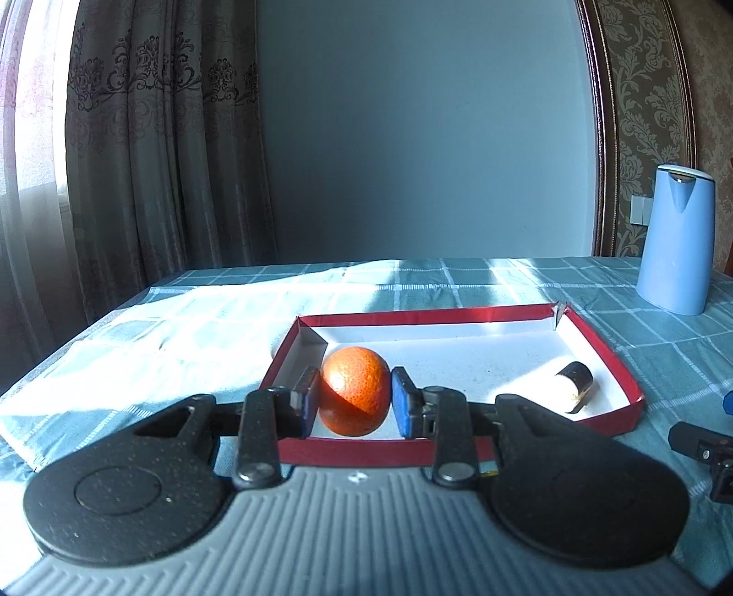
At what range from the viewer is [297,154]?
1.254 meters

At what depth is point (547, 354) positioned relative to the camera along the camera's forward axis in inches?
12.76

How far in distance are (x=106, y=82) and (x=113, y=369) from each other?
84.0 cm

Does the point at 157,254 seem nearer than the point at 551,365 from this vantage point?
No

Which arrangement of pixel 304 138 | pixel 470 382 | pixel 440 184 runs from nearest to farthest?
pixel 470 382 < pixel 440 184 < pixel 304 138

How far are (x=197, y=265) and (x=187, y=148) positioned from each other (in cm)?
38.0

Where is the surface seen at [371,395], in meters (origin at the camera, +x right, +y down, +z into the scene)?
(0.006, 0.043, 0.134)

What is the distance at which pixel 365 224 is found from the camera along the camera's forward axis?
1.263m

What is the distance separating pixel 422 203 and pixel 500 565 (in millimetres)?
1199

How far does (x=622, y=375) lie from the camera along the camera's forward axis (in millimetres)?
230

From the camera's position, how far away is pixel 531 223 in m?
1.048

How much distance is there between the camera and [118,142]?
2.298ft

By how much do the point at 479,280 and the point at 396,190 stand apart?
28.31 inches

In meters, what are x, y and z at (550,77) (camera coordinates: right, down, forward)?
(0.640, -0.703, 0.833)

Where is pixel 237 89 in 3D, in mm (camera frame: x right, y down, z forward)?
(-473, -799, 1130)

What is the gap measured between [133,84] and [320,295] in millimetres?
811

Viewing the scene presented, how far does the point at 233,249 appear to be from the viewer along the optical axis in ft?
4.043

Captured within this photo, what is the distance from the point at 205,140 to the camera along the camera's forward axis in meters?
0.961

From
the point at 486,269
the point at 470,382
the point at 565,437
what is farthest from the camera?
the point at 486,269

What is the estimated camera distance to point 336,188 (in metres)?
1.250

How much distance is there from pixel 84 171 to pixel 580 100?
151.2 centimetres

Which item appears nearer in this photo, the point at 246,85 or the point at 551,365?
the point at 551,365

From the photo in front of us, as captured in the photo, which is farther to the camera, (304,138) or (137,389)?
(304,138)
